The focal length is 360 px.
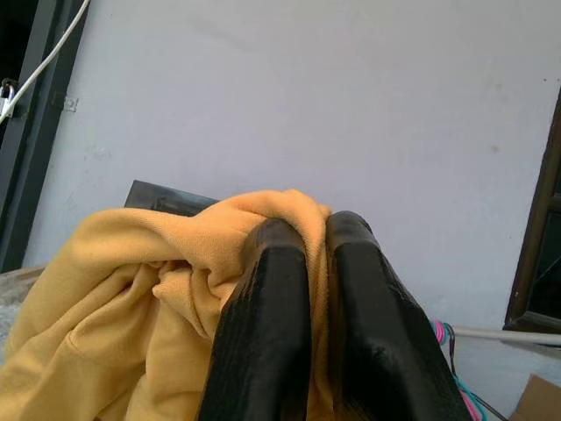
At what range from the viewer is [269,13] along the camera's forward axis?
32.95 inches

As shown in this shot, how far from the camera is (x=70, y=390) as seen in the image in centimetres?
11.4

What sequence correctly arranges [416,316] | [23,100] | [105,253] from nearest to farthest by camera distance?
[416,316] → [105,253] → [23,100]

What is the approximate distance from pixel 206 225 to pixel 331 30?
859 millimetres

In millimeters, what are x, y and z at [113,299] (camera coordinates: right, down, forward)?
(-52, 28, 110)

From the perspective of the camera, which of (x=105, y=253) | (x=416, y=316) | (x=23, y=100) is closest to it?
(x=416, y=316)

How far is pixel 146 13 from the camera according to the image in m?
0.859

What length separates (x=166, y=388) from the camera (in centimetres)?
10.4

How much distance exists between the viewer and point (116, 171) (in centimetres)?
87.7

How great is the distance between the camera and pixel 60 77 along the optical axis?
0.865 meters

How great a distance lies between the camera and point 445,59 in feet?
2.734

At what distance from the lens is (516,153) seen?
828mm

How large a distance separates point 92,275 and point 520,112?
97.9cm

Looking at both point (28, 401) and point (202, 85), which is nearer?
point (28, 401)

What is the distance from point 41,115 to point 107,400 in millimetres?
946

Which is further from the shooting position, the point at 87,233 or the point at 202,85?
the point at 202,85

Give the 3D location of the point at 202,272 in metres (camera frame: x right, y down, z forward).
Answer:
(-0.022, 0.018, 0.097)

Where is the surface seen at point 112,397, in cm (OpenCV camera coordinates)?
(-5.4, 6.1, 11.4)

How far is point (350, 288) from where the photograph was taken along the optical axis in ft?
0.215

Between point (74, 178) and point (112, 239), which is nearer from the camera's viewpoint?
point (112, 239)

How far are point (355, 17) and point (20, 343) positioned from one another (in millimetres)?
905

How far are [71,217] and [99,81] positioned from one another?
0.351 m

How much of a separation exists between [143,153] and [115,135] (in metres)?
0.085
